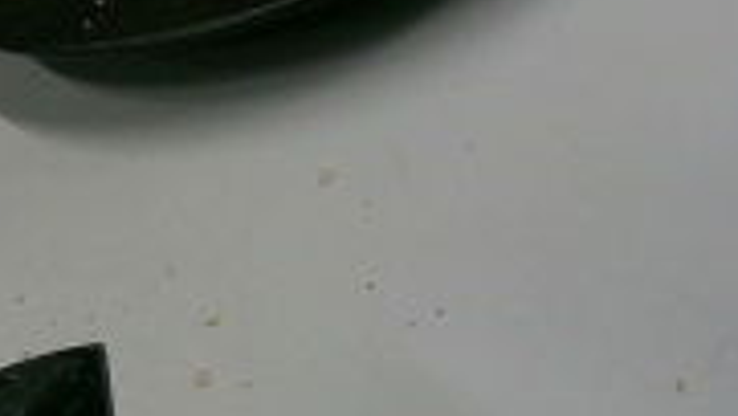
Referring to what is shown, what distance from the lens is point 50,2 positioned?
9.84 inches

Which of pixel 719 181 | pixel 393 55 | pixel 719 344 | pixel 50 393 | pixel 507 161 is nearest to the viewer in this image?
pixel 50 393

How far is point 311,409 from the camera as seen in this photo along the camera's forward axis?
5.91 inches

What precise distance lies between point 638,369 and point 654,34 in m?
0.087

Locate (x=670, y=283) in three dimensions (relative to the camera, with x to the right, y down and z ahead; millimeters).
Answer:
(51, 13, 144)

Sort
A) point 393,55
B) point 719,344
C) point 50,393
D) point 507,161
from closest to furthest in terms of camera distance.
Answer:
point 50,393, point 719,344, point 507,161, point 393,55

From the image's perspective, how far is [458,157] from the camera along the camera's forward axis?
0.183 m

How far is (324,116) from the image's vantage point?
206mm

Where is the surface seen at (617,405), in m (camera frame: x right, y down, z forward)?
(0.039, 0.031, 0.132)

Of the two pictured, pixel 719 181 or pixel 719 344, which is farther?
pixel 719 181

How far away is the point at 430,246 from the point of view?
168 mm

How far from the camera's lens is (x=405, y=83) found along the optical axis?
0.206 m

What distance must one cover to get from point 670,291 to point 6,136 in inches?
6.92

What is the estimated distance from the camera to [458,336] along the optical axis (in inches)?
5.94

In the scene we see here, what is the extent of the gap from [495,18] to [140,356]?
111mm

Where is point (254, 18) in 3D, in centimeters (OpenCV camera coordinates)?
(-2.4, -4.0, 20.0)

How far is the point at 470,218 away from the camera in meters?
0.170

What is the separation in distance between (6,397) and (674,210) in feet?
0.380

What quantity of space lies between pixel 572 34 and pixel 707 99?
0.127 ft

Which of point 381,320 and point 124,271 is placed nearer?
point 381,320

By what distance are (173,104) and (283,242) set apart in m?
0.065

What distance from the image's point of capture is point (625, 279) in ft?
0.486
